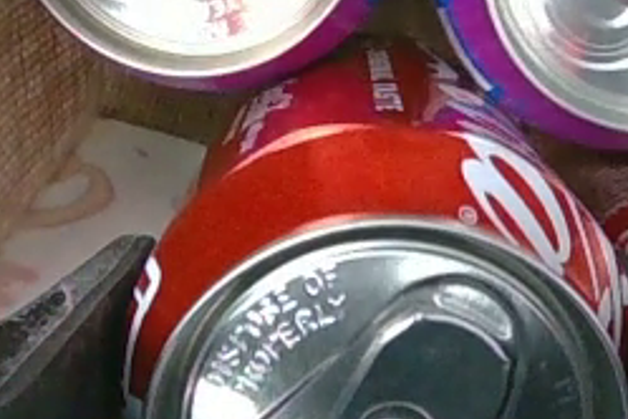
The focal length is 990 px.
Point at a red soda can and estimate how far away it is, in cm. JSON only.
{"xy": [379, 389], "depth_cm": 9.8}
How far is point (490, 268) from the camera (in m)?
0.099
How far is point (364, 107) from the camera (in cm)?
13.0
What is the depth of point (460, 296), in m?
0.099
